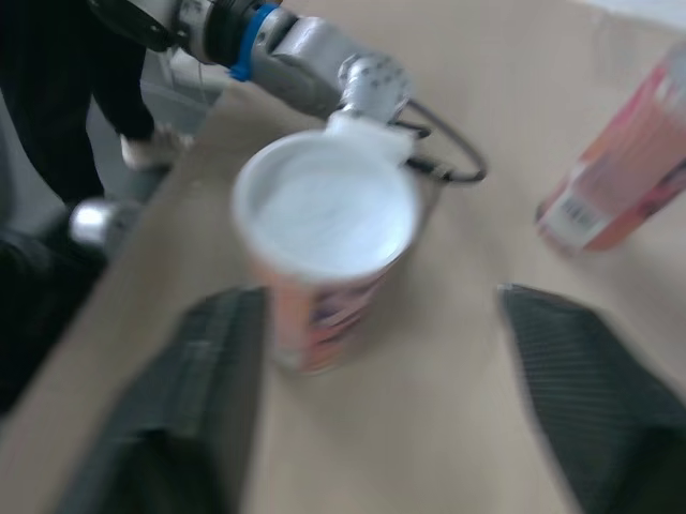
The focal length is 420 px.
the tan table near [449, 364] depth estimate = 11 inches
dist the pink capped tube near [322, 278] to the tan table near [449, 364] = 6 inches
the pink capped tube near [322, 278] or the point at [610, 239] in front = The pink capped tube near [322, 278]
depth at the point at [564, 454] = 3 inches
the point at [211, 29] distance to camera = 12 inches
deeper of the point at [259, 318] and the point at [53, 379] = The point at [53, 379]
range to the point at [441, 274] = 12 inches
